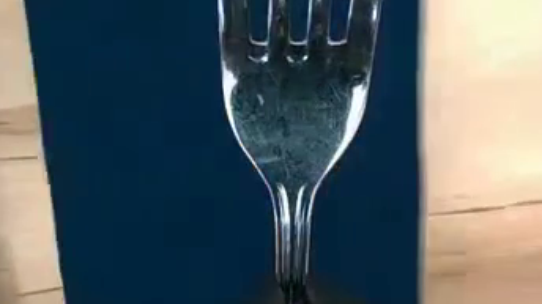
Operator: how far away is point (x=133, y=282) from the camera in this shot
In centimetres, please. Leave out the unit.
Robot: 17.3
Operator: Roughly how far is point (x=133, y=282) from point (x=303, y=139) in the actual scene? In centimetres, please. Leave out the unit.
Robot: 9.7
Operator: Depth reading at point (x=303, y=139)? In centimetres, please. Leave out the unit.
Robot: 11.0
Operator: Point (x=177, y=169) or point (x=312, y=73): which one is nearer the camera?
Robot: point (x=312, y=73)
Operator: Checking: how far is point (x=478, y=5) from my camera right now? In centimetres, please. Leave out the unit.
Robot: 17.3
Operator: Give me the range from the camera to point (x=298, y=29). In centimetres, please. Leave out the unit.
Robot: 11.4
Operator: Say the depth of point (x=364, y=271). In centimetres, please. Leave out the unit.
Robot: 17.4
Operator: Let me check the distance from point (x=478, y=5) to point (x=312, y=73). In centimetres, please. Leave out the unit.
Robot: 8.9
